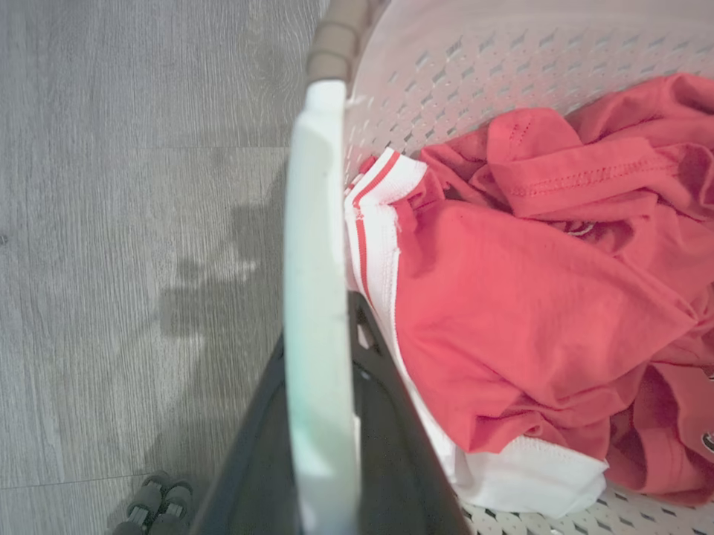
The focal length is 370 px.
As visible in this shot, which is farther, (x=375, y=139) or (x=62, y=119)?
(x=62, y=119)

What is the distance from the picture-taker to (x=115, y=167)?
32.6 cm

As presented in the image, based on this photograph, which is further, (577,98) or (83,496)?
(83,496)

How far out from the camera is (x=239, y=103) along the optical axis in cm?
34.7

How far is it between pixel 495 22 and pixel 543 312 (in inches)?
4.51

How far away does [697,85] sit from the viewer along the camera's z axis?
0.499 feet

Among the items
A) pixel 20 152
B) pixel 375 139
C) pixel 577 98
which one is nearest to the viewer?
pixel 375 139

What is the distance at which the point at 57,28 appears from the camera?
31.3cm

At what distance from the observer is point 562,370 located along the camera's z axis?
0.534 feet

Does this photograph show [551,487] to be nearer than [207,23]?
Yes

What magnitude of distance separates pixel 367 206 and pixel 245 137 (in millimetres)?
248

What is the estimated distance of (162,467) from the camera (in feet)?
1.134

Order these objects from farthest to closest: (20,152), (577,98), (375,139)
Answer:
(20,152), (577,98), (375,139)

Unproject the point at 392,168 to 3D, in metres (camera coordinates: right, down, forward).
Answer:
(0.015, -0.043, 0.156)

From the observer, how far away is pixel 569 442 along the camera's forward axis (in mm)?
180

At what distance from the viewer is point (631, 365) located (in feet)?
0.532

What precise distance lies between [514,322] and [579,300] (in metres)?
0.030

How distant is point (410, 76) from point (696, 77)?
13.3cm

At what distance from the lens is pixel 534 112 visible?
162 mm

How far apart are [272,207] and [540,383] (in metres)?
0.278

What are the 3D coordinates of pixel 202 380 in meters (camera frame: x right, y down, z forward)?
(-0.151, 0.111, 0.351)

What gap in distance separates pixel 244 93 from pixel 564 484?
385 millimetres

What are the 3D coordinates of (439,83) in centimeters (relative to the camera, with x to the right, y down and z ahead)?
(3.1, -6.9, 13.4)
